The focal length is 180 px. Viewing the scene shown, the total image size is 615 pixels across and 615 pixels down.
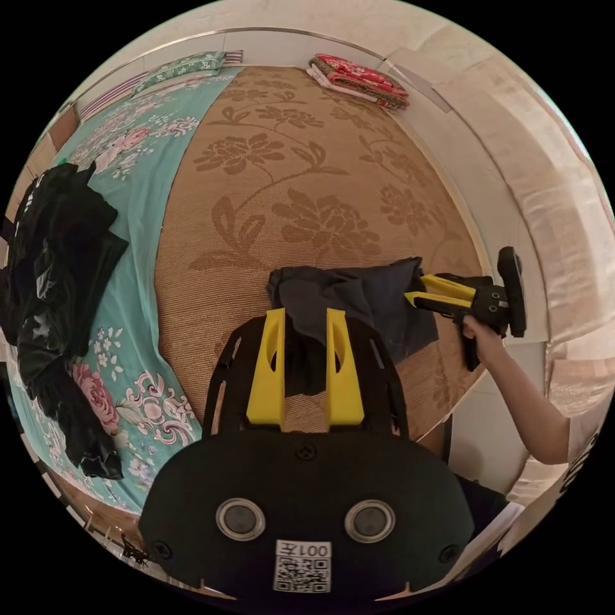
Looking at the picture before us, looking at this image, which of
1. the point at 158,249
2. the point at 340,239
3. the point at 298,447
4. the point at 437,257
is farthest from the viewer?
the point at 437,257

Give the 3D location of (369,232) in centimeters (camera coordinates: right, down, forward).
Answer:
(12.2, -16.2, 33.6)

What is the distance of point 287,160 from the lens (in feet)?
1.028

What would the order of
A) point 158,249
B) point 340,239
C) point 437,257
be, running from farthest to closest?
point 437,257, point 340,239, point 158,249

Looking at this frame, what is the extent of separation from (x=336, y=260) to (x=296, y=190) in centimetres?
16.3

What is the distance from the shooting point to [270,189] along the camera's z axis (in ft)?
0.948

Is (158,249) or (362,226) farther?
(362,226)

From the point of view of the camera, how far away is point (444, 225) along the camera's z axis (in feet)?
1.446

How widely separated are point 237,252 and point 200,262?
5.9 cm

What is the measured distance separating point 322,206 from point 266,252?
150 millimetres

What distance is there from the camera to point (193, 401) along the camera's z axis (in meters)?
0.201

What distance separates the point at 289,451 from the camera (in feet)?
0.152

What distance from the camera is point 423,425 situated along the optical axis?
0.305 metres

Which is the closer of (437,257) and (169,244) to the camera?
(169,244)

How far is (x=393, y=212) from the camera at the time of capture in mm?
371

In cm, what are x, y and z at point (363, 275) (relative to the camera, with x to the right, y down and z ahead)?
(9.0, -6.3, 29.0)

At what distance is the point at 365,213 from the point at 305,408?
1.278 ft

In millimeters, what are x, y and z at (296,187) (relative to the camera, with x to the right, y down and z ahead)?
(-26, -245, 305)

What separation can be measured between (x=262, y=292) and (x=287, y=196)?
0.192m

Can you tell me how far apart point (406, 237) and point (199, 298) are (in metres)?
0.438

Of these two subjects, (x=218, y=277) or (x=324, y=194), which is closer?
(x=218, y=277)

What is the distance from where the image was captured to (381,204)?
364 millimetres

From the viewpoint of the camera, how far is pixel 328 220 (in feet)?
1.023
